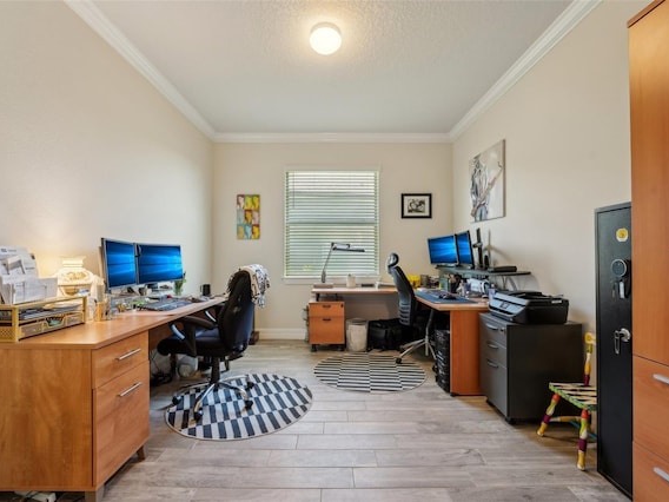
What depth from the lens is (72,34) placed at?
1972mm

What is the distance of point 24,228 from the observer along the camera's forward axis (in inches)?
66.2

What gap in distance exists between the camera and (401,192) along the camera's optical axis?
426 cm

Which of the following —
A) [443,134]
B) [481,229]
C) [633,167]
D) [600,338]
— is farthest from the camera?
[443,134]

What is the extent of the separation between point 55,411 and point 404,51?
3.07m

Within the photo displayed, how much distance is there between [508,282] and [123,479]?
10.1 ft

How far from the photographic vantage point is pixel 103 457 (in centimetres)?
140

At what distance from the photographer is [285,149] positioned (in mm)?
4217

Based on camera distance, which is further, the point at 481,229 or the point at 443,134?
the point at 443,134

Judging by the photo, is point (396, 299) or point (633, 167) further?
point (396, 299)

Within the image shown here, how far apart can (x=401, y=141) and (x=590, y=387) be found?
11.0ft

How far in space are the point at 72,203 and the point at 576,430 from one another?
3539 millimetres

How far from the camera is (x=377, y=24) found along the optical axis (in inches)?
84.8

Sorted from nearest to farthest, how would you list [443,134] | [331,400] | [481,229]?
1. [331,400]
2. [481,229]
3. [443,134]

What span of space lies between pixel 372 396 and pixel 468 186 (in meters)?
2.64

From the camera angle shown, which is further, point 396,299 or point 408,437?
point 396,299

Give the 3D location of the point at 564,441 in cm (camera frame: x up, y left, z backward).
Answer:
(-116, -140, -188)

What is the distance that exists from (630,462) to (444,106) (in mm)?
3257

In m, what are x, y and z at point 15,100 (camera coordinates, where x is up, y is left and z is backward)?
(0.78, 1.66, -1.63)

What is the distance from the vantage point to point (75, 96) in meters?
2.00

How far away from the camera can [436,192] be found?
4.25 meters

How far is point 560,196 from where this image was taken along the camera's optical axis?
222 centimetres

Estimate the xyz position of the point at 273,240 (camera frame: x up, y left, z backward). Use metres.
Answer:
(0.14, 0.82, -4.23)
